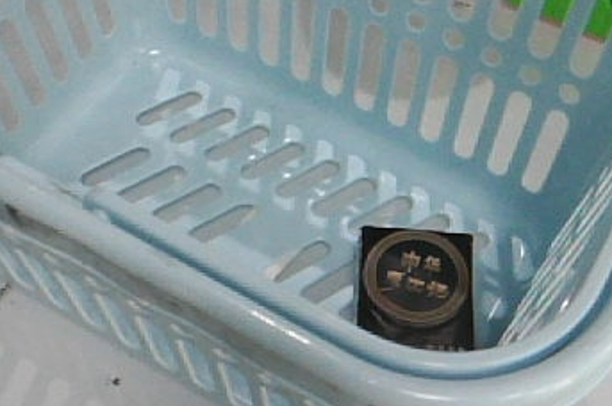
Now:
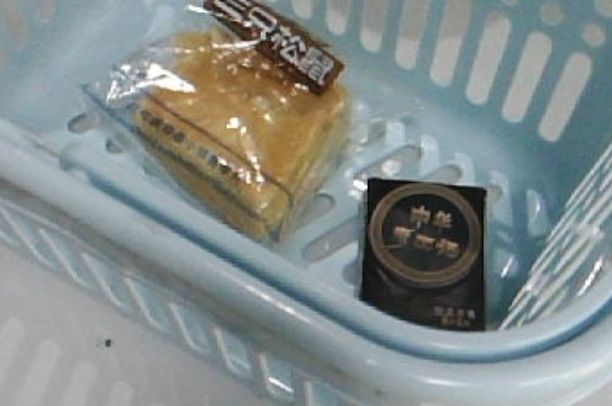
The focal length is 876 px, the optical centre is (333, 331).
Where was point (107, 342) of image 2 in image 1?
[116, 381]
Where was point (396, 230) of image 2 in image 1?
[389, 274]
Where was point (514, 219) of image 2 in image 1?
[500, 264]
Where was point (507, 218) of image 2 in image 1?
[493, 263]
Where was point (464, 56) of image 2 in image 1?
[451, 113]
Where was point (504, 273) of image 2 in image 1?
[491, 314]
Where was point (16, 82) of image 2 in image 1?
[33, 139]
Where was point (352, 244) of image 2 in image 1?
[347, 288]
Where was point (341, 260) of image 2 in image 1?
[338, 303]
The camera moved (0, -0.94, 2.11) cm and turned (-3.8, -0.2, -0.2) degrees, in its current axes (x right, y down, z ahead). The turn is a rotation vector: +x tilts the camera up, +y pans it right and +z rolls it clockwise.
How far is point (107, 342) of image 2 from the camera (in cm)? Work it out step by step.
In image 1: (116, 381)
Lens distortion: small
Corrected for the turn = (116, 381) rotated by (3.8, 0.2, 0.2) degrees = (120, 322)
Shift in y = 322 − 342 = -20 px
Pixels from centre = 322 − 331 = -9 px
Depth = (focal length × move down − pixels from centre × move ahead) / shift = (876 × (-0.94) − (-9) × 2.11) / (-20) = (-823.44 − (-18.99)) / (-20) = -804.45 / (-20) = 40.2 cm
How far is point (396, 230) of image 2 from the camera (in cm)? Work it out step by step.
In image 1: (389, 274)
Lens distortion: small
Corrected for the turn = (389, 274) rotated by (3.8, 0.2, 0.2) degrees = (393, 215)
Shift in y = 215 − 230 = -15 px
Pixels from centre = 215 − 331 = -116 px
Depth = (focal length × move down − pixels from centre × move ahead) / shift = (876 × (-0.94) − (-116) × 2.11) / (-15) = (-823.44 − (-244.76)) / (-15) = -578.68 / (-15) = 38.6 cm
